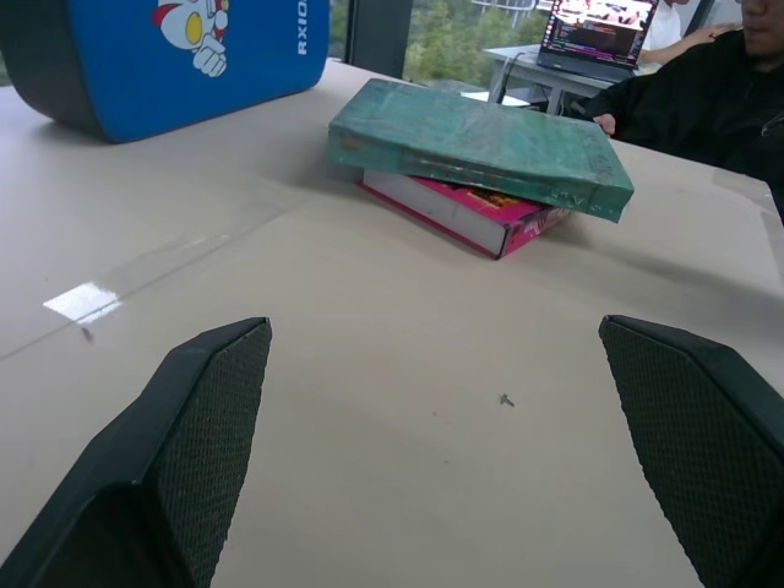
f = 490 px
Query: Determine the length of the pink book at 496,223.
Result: 13.2 cm.
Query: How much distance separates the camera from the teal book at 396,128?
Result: 37.6 cm.
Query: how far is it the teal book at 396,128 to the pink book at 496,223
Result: 11.7 cm.
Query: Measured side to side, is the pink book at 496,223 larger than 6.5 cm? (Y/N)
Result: N.
